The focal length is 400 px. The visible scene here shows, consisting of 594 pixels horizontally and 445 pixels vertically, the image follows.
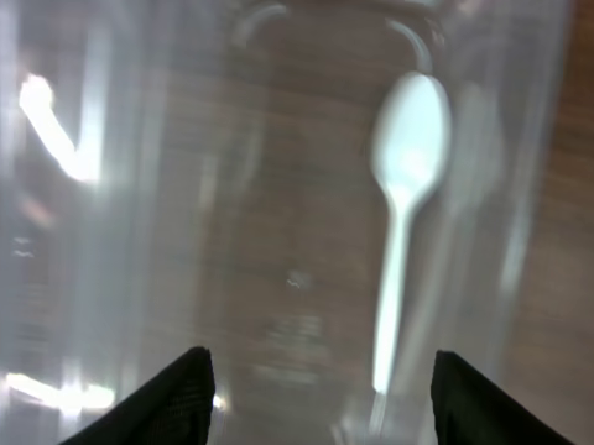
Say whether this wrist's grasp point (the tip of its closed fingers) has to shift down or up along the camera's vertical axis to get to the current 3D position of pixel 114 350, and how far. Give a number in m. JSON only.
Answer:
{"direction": "down", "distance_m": 0.039}

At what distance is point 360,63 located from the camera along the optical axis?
0.21 m

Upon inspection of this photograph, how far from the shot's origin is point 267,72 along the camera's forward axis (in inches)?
8.44

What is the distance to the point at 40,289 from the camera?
0.778 ft

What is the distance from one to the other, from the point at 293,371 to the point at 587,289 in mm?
172

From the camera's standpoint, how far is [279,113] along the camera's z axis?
0.709 feet

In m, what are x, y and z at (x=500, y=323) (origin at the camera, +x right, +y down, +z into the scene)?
(0.115, 0.057, 0.219)

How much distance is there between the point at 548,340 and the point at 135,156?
0.25m

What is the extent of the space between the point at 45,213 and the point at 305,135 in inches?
5.98

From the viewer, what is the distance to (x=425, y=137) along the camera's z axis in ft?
0.67

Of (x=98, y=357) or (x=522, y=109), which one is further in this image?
(x=98, y=357)

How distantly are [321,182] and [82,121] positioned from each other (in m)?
0.14

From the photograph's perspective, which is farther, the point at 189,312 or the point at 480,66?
the point at 189,312

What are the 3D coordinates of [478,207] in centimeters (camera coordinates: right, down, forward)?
(10.0, -0.9, 21.4)

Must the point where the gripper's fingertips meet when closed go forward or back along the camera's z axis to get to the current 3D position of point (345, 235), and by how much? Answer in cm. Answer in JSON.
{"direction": "forward", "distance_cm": 12.5}

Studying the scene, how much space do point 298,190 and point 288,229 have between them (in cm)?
2.2

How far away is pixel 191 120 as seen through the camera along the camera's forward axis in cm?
22.0

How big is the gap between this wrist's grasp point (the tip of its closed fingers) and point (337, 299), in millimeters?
131

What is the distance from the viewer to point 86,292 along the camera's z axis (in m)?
0.23

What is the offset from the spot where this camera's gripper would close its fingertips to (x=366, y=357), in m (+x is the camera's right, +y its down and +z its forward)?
(0.034, 0.043, 0.132)

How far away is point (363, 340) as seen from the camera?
8.89 inches

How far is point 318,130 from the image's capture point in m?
0.22

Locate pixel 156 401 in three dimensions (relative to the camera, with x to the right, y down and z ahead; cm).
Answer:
(-2.3, 3.0, 6.8)

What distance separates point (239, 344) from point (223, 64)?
0.15 m
